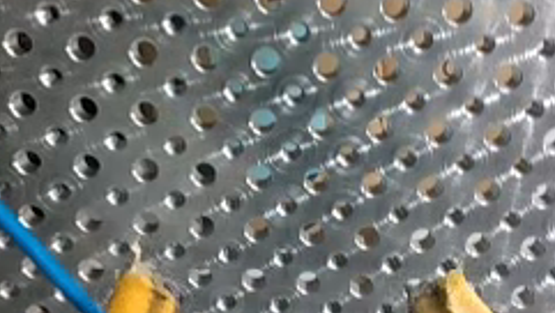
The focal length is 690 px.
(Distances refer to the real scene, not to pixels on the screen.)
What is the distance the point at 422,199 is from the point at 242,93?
0.242ft

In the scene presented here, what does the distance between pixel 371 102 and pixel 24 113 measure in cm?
11.8

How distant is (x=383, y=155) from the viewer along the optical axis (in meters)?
0.240

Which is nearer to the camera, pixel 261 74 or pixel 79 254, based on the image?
pixel 261 74

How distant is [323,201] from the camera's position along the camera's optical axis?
0.246 meters

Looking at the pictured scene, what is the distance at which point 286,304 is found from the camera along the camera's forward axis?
26.1cm

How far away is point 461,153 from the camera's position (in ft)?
0.787

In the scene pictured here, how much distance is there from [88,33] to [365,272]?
12.8cm

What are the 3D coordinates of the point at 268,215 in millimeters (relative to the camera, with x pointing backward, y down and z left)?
(-248, 21, 3)

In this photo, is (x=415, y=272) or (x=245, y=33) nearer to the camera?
(x=245, y=33)

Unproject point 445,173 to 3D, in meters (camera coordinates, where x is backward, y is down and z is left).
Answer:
(-0.242, 0.006, -0.059)

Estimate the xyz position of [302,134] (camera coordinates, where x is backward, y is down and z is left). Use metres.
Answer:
(-0.239, -0.007, -0.009)

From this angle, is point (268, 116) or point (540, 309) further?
point (540, 309)

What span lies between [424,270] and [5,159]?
0.507 feet

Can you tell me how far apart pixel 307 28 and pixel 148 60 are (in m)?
0.054

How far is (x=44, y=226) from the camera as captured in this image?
250mm

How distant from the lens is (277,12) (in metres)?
0.226

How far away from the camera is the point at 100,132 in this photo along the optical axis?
0.783 ft

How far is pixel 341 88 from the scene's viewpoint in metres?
0.233

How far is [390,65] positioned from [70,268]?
5.37 inches

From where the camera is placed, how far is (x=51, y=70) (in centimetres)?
23.5
